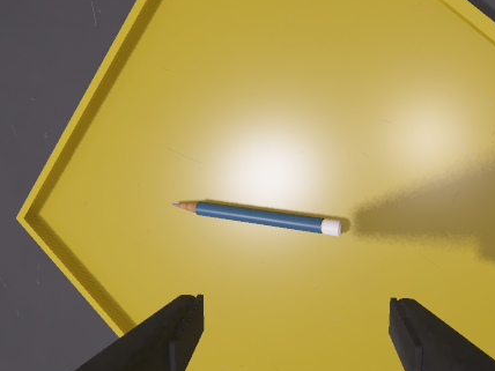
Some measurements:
Q1. After going 4 cm forward, am I still short of the tray seen at <331, 136>?
A1. Yep.

Q2. With respect to the gripper, is the spot at <253, 162> located on the left or on the right? Use a full sentence.
A2. To center on the spot at <253, 162>, the arm must translate left.

Q3. From the camera's perspective on the wrist, up or down to point at the pen seen at <265, 217>? Use a full sentence.
A3. To be aimed dead at the pen seen at <265, 217>, I should move in my camera view up.

Q4. Teleop check: in the wrist view, should I jog up or down to line up with the tray seen at <331, 136>, and how far? Use a full sentence.
A4. In the wrist camera image, the vertical offset of the tray seen at <331, 136> from the gripper's pointing line is 5.3 cm up.

Q5. How far should you strafe to line up with the tray seen at <331, 136>? Use a full sentence.
A5. The TCP must translate sideways to align with the tray seen at <331, 136>, by 1.5 cm to the right.

